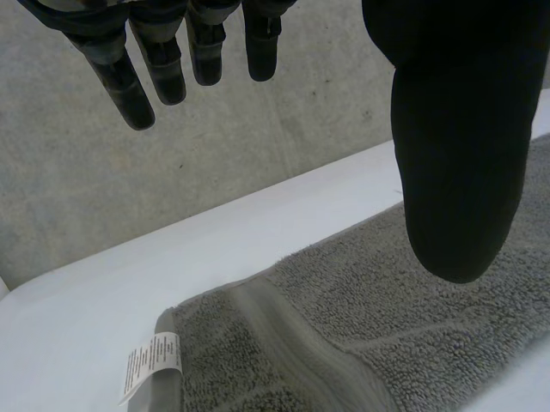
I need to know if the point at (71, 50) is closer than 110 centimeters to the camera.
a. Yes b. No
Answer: a.
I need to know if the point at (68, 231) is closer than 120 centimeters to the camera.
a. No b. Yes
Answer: b.
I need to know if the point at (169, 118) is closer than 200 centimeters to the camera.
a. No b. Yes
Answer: b.
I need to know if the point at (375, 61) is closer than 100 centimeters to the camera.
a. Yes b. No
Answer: a.
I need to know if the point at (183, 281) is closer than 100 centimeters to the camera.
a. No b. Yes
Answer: b.
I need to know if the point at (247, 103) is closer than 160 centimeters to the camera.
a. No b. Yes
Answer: b.
